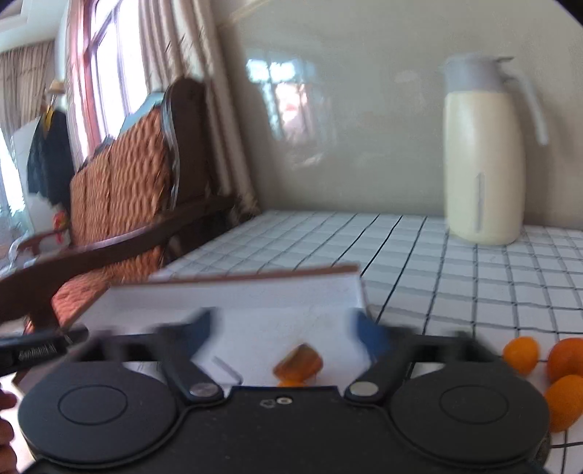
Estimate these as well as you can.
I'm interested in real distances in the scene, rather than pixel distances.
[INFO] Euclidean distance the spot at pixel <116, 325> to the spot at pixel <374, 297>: 327 millimetres
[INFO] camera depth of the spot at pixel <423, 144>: 433 millimetres
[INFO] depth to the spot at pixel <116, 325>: 301 millimetres
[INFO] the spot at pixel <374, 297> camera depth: 284 millimetres
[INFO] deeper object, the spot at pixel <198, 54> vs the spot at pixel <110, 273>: the spot at pixel <110, 273>
